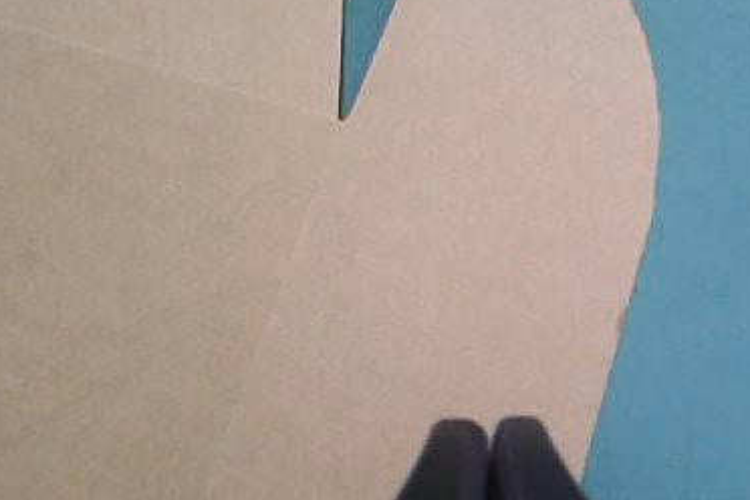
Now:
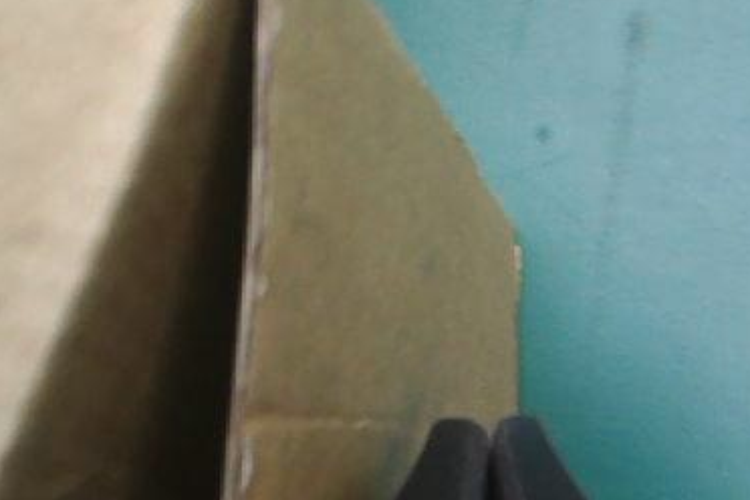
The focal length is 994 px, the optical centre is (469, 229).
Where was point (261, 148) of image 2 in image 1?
out of view
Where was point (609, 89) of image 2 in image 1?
out of view
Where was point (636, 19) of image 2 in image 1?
out of view
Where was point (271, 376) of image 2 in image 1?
out of view
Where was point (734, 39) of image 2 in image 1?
out of view
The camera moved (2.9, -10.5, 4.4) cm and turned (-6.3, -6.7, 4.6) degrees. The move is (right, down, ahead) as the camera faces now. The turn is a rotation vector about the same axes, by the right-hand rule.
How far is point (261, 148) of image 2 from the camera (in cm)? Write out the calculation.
Match in image 1: out of view, so can't triangulate
Estimated depth ≈ 9.3 cm
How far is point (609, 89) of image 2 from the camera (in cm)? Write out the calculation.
Match in image 1: out of view, so can't triangulate
Estimated depth ≈ 27.0 cm
